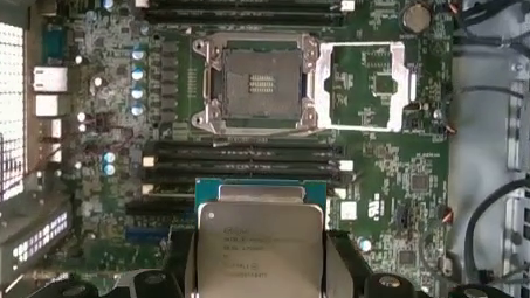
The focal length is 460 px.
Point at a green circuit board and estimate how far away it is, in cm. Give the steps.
Position in the image: (133, 42)
Endpoints: (68, 123), (446, 130)
Apparent span = sqrt((446 - 68)^2 + (130 - 123)^2) = 378 px
Actual span ≈ 28.4 cm
Depth = focal length * actual span / apparent span = 460 * 28.4 / 378 = 34.6 cm
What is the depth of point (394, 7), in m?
0.347
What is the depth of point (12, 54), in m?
0.298
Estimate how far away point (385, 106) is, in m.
0.350
